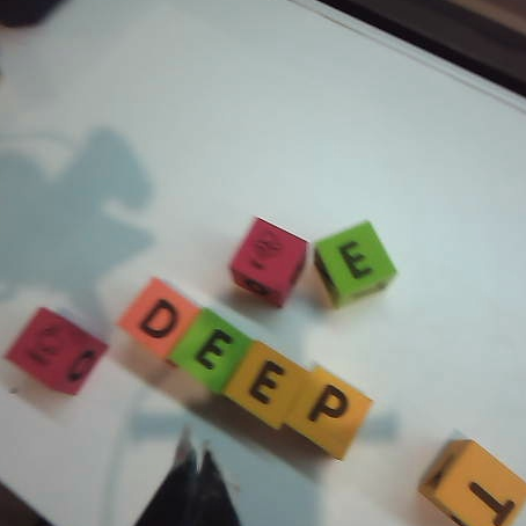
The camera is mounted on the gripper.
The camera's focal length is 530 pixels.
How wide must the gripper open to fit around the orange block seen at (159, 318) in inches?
roughly 2.0 inches
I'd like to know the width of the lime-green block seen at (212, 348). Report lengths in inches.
roughly 1.9 inches
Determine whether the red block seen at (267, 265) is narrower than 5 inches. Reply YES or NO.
YES
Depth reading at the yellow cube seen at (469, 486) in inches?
roughly 14.7 inches
